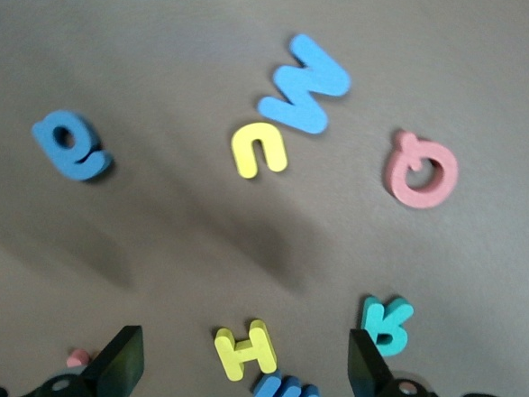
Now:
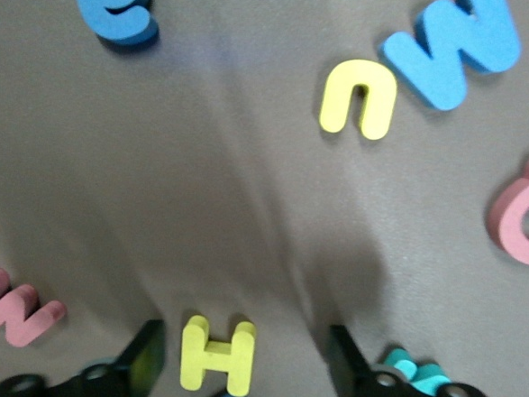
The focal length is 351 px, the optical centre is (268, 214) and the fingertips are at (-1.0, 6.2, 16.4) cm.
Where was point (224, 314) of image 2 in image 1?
[239, 320]
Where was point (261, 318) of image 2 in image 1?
[264, 313]
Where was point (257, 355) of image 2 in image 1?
[273, 339]
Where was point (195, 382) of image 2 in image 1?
[238, 373]
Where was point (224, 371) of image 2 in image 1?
[254, 359]
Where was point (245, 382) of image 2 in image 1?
[271, 361]
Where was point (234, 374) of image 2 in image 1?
[262, 359]
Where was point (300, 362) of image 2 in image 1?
[305, 332]
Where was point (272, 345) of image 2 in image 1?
[280, 328]
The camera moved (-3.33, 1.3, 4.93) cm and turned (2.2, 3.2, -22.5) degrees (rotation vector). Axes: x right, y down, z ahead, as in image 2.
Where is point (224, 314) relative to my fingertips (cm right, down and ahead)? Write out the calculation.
In image 1: (239, 320)
Lens distortion: small
Corrected for the turn = (239, 320) rotated by (-2.2, -3.2, 22.5) degrees = (177, 312)
Parallax in x = 177 - 224 = -47 px
Pixels from centre = 177 - 268 = -91 px
Depth = (focal length × move right - pixels from centre × move ahead) / parallax = (351 × (-3.33) - (-91) × 4.93) / (-47) = (-1168.83 - (-448.63)) / (-47) = -720.2 / (-47) = 15.3 cm
Right of the camera = (x - centre x) × depth / focal length = (224 - 268) × 15.3 / 351 = -1.9 cm
Down from the camera = (y - centre y) × depth / focal length = (314 - 214) × 15.3 / 351 = 4.4 cm
From the fingertips = (right, down, depth) - fingertips = (-1.9, 4.4, 15.3) - (-1.0, 6.2, 16.4) = (-0.9, -1.8, -1.1) cm
Is that point where the fingertips would close? no
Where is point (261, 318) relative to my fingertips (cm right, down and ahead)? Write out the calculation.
In image 1: (264, 313)
Lens distortion: small
Corrected for the turn = (264, 313) rotated by (-2.2, -3.2, 22.5) degrees = (204, 315)
Parallax in x = 204 - 261 = -57 px
Pixels from centre = 204 - 268 = -64 px
Depth = (focal length × move right - pixels from centre × move ahead) / parallax = (351 × (-3.33) - (-64) × 4.93) / (-57) = (-1168.83 - (-315.52)) / (-57) = -853.31 / (-57) = 15.0 cm
Right of the camera = (x - centre x) × depth / focal length = (261 - 268) × 15.0 / 351 = -0.3 cm
Down from the camera = (y - centre y) × depth / focal length = (318 - 214) × 15.0 / 351 = 4.4 cm
From the fingertips = (right, down, depth) - fingertips = (-0.3, 4.4, 15.0) - (-1.0, 6.2, 16.4) = (0.7, -1.8, -1.4) cm
Is that point where the fingertips would close? no
